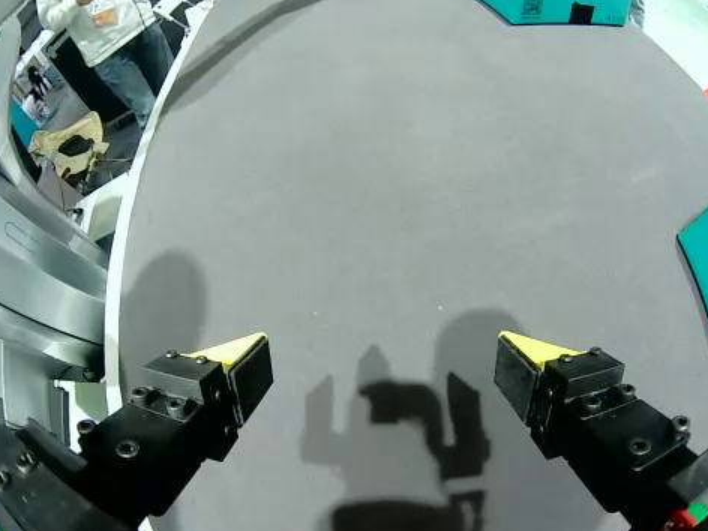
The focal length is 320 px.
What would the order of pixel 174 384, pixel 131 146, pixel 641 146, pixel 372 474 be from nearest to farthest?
pixel 174 384 → pixel 372 474 → pixel 641 146 → pixel 131 146

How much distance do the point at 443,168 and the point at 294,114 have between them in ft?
0.64

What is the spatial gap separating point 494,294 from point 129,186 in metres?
0.50

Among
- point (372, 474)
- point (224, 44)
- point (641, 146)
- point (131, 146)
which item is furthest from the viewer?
point (131, 146)

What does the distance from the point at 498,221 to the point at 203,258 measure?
28.6cm

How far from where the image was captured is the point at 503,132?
280 mm

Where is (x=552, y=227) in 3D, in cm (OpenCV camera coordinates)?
(17.2, -2.9, 23.6)

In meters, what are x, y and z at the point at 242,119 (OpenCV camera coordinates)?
(-0.153, -0.189, 0.372)

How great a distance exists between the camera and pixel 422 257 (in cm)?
25.4

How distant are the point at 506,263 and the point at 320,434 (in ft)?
0.66

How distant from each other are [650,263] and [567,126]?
0.571ft

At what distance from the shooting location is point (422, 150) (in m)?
0.29

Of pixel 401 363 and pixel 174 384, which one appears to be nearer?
pixel 174 384

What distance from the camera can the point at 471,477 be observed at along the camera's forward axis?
0.18m

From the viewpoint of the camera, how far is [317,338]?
0.819 ft

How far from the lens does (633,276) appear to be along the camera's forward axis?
0.20 m

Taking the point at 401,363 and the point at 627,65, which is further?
the point at 627,65

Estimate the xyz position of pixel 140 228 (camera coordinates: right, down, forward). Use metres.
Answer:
(-0.281, -0.038, 0.346)

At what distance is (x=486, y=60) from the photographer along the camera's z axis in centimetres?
32.6

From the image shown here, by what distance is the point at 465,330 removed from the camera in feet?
0.74

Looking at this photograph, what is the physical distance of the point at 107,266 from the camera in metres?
0.56

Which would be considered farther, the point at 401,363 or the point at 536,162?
the point at 536,162

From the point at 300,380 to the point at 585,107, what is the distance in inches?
16.64
